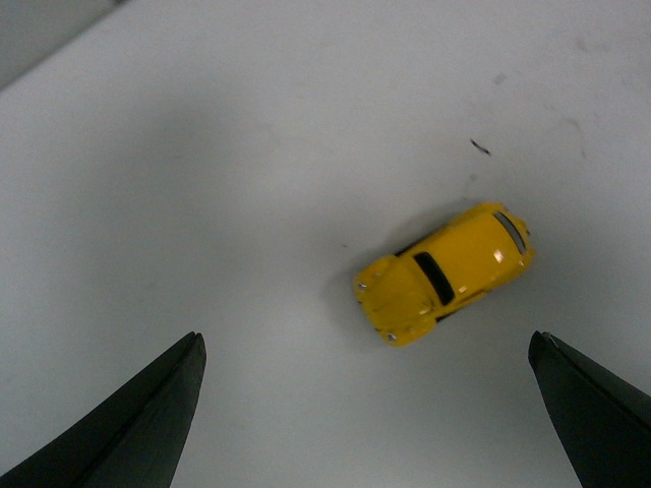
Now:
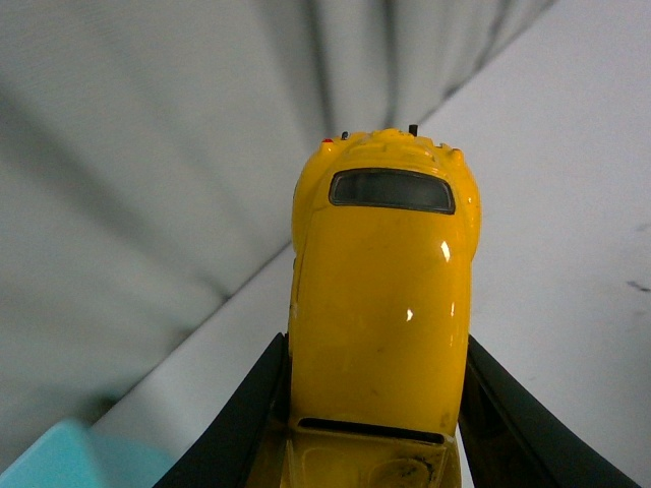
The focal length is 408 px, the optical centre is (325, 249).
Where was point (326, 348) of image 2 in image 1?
moved
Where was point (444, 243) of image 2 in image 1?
moved
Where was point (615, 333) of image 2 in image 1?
[445, 199]
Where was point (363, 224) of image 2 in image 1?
moved
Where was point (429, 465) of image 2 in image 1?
moved
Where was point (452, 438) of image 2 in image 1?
moved
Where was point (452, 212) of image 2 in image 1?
moved
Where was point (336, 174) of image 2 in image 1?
moved
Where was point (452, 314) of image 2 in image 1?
moved
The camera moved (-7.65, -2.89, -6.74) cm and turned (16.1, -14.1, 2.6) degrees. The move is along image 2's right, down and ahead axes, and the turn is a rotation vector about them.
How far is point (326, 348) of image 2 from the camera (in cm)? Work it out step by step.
In image 1: it moved, so can't triangulate
Depth by eye ≈ 7.7 cm
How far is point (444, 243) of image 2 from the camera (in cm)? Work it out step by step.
In image 1: it moved, so can't triangulate
Depth by eye ≈ 7.8 cm
